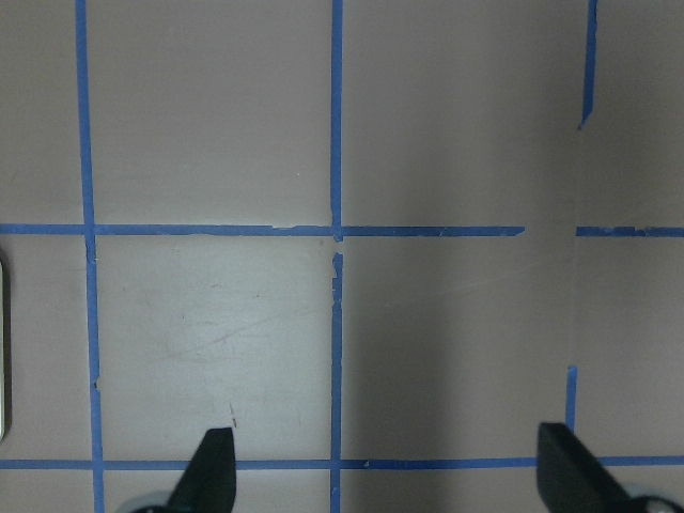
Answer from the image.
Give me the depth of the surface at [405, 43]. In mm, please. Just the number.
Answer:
468
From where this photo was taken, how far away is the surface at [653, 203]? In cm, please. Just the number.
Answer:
48.8
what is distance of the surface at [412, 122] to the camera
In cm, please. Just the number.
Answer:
47.5
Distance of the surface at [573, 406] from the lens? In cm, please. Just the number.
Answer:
50.5
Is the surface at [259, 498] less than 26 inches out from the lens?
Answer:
Yes
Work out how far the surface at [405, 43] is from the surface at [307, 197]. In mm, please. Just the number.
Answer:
172
